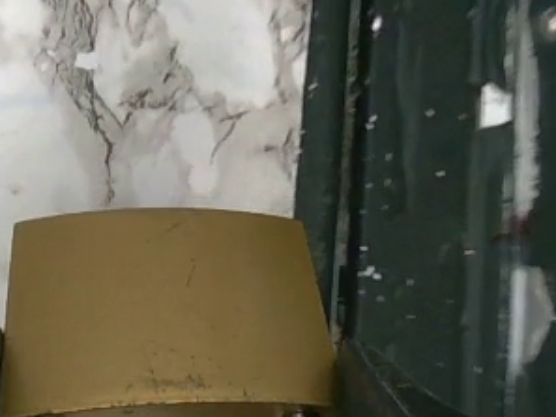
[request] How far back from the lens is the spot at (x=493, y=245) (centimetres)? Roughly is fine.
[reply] Close to 27 centimetres.
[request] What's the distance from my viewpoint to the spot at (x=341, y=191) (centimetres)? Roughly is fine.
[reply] It's roughly 26 centimetres from the lens.
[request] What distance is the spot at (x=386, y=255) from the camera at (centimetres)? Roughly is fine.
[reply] The depth is 26 centimetres.
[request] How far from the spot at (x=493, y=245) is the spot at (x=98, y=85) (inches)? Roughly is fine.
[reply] About 6 inches, straight-line.
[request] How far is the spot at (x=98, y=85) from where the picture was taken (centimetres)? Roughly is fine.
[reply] Roughly 23 centimetres.
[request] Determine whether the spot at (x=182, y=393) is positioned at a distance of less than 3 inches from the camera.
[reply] no
